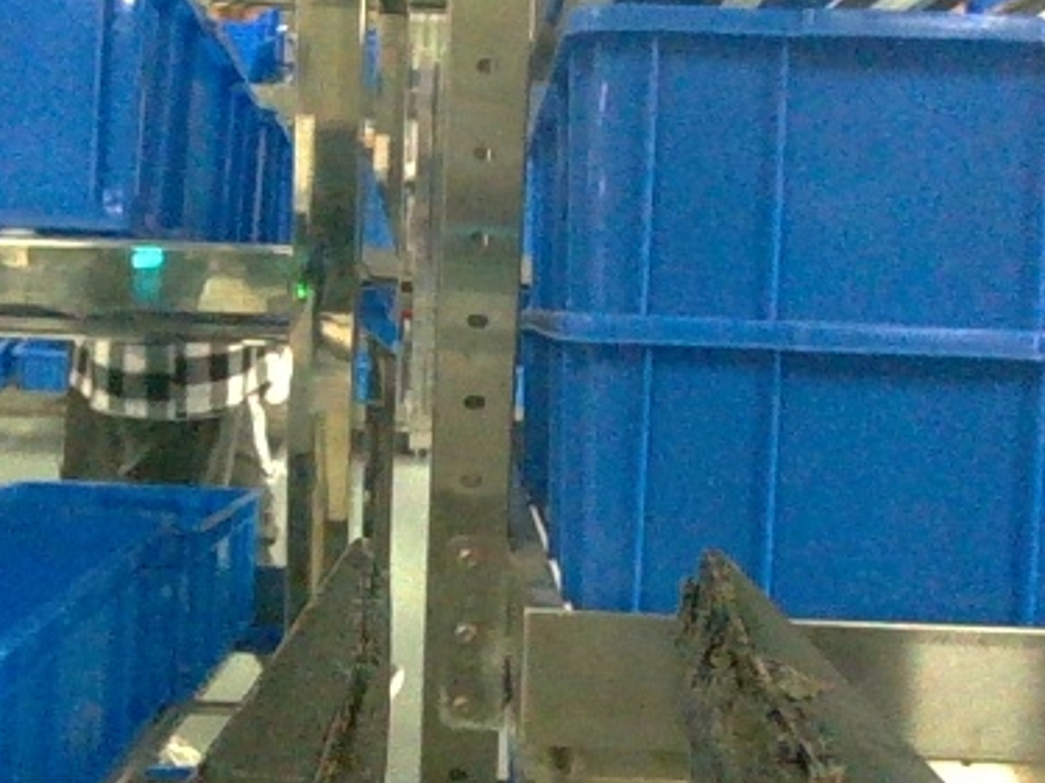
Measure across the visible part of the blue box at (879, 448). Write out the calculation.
True size ≈ 14.9 cm
Endpoints: (873, 617), (884, 330)
Apparent size = sqrt((884 - 873)^2 + (617 - 330)^2) = 287 px
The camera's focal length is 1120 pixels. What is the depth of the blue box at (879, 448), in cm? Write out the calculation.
Depth = focal length * true size / apparent size = 1120 * 14.9 / 287 = 58.1 cm
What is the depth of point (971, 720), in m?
0.567
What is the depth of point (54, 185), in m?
0.700
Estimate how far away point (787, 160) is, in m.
0.570
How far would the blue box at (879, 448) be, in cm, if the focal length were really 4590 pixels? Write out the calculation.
Depth = focal length * true size / apparent size = 4590 * 14.9 / 287 = 238.3 cm
